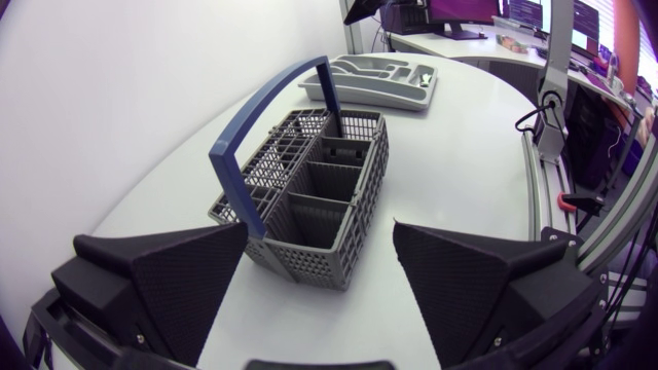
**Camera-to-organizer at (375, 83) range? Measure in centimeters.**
59.1 centimetres

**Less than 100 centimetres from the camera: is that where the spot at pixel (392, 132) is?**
Yes

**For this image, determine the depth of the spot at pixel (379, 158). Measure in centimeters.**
29.8 centimetres

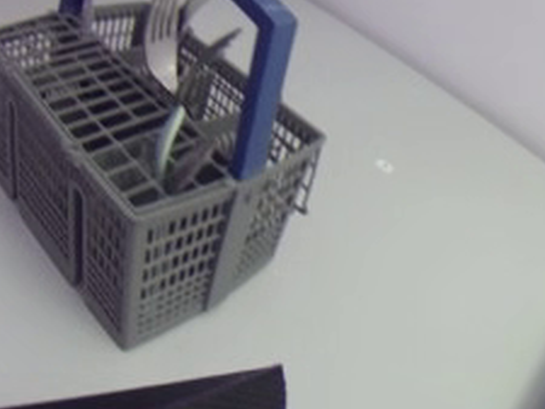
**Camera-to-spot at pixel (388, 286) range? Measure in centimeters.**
43.3 centimetres

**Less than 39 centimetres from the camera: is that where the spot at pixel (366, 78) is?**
No

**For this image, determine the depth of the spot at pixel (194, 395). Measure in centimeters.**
7.8 centimetres

